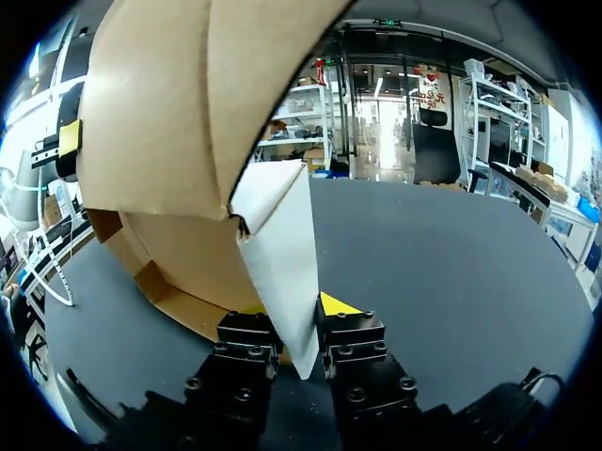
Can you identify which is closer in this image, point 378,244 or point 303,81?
point 378,244

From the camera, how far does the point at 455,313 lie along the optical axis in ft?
0.429

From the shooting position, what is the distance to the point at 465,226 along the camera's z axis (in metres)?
0.250

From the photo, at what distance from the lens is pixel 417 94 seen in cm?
209.9

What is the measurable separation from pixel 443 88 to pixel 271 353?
11.244 feet

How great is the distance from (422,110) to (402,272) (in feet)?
5.977

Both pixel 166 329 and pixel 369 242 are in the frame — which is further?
pixel 369 242

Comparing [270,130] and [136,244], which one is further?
[270,130]

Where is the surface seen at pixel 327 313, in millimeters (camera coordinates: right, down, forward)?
(12, 42, 87)

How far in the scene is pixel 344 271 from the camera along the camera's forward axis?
20.8 cm

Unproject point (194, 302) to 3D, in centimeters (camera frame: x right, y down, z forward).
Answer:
(-11.6, 8.1, 17.7)

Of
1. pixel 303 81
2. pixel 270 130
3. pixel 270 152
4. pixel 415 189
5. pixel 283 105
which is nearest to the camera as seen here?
pixel 415 189

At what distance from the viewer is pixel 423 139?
1.338 metres

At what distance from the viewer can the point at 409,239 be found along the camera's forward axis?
24.5 cm

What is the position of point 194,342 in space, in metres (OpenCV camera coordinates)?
(-0.098, 0.105, 0.135)

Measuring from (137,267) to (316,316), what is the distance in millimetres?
203

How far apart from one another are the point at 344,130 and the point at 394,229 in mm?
2366

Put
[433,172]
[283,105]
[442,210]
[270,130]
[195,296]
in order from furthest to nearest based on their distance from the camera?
[270,130] → [283,105] → [433,172] → [442,210] → [195,296]

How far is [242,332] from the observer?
0.071m

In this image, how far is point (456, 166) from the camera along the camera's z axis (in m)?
1.292

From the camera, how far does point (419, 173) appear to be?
4.401 feet

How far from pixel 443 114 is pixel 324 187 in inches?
67.13

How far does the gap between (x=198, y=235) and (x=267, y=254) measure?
90 mm
